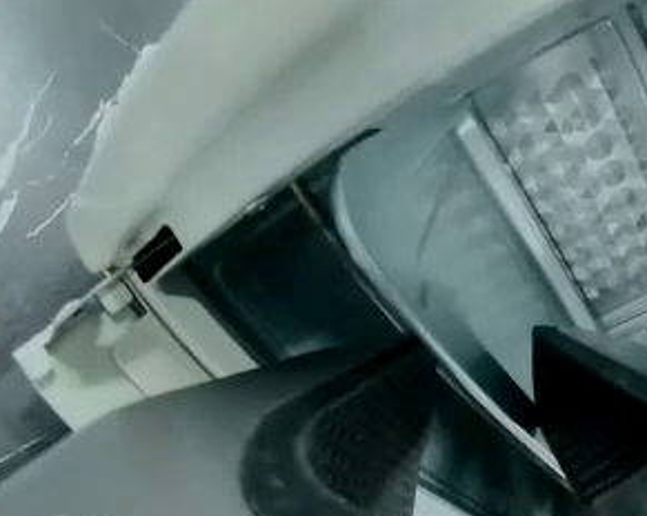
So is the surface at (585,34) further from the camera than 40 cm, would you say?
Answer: nope
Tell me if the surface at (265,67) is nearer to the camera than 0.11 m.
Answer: yep
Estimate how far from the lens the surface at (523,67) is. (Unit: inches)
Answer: 7.9 in
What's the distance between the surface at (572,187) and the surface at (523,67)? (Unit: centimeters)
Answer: 11.8 cm
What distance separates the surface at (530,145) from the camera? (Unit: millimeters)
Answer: 231 mm
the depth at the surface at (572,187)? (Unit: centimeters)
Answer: 23.1 cm
